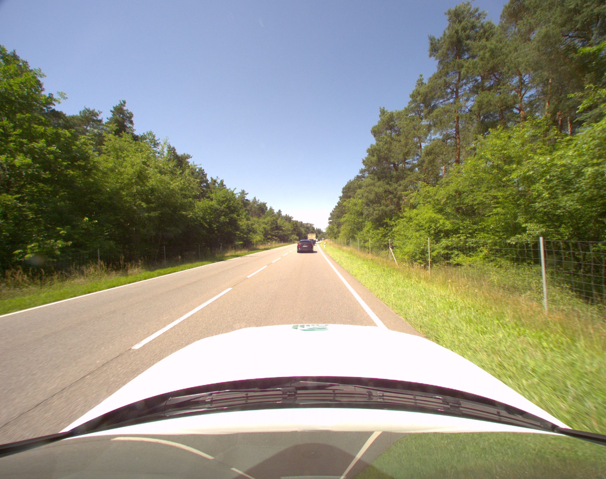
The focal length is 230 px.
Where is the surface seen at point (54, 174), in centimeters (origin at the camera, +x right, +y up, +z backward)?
(-1218, 303, -1094)

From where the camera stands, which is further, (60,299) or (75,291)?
(75,291)

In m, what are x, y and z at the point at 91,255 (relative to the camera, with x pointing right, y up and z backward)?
(-11.37, -0.88, -11.97)

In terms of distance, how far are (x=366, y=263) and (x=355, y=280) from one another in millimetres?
5720

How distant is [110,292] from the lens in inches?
278

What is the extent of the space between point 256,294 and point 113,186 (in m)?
15.2

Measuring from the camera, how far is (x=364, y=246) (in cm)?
3177

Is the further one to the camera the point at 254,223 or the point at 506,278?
the point at 254,223

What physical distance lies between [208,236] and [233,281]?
77.7ft

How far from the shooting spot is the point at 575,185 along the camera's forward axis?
214 inches

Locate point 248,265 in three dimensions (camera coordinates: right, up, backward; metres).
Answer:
(-3.49, -1.62, -13.48)

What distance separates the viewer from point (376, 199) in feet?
98.6

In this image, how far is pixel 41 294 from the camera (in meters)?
6.81

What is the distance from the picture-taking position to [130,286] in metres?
7.88

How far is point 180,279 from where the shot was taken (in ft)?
29.8

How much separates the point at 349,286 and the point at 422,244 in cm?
1080

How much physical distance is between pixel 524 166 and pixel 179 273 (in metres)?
13.9

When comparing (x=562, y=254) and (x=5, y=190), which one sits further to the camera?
(x=562, y=254)

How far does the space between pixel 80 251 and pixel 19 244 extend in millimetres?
2009

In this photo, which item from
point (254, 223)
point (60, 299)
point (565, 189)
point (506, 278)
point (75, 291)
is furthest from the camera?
point (254, 223)

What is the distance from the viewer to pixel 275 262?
15266 millimetres

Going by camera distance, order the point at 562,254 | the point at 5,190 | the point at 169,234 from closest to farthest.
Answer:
the point at 5,190, the point at 562,254, the point at 169,234

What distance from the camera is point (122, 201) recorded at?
14.7m
